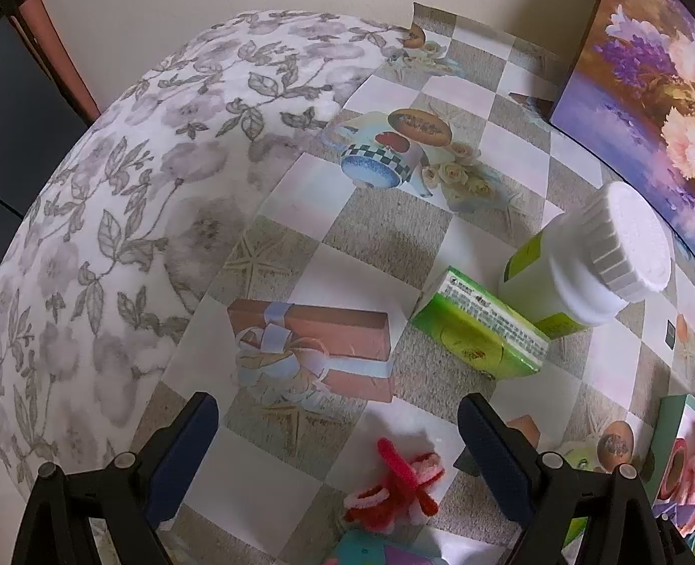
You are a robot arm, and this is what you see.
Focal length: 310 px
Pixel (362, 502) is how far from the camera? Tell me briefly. Around 11.7 centimetres.
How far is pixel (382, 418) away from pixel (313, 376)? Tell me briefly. About 4.4 centimetres apart.
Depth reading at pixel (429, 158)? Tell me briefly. Close to 21.1 centimetres.
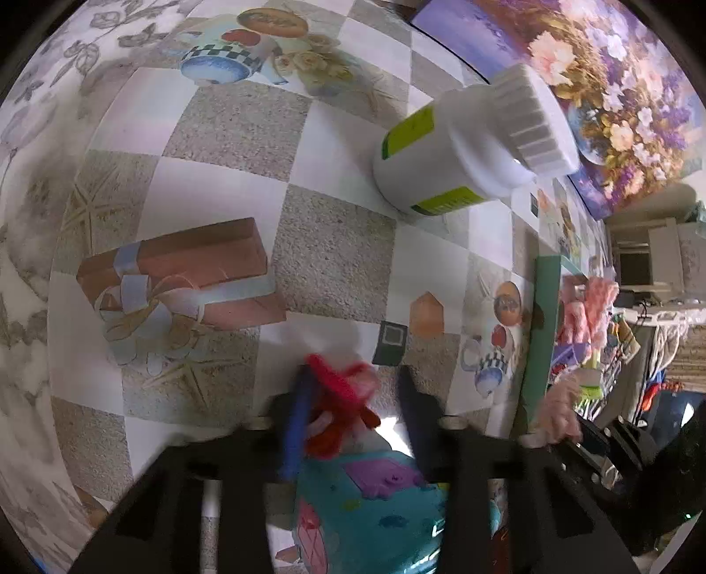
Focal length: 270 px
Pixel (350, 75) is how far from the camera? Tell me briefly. Around 13.2 centimetres.
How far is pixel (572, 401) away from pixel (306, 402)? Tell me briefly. About 15.1 centimetres apart.
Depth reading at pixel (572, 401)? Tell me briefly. Close to 11.3 centimetres.
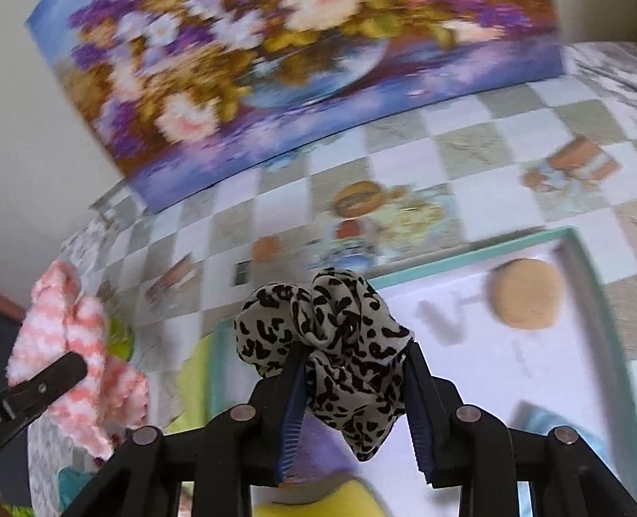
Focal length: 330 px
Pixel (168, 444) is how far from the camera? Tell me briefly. Around 6.8 centimetres.
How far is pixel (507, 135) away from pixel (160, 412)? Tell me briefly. About 44.3 centimetres apart.
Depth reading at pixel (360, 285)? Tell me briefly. Close to 11.2 centimetres.
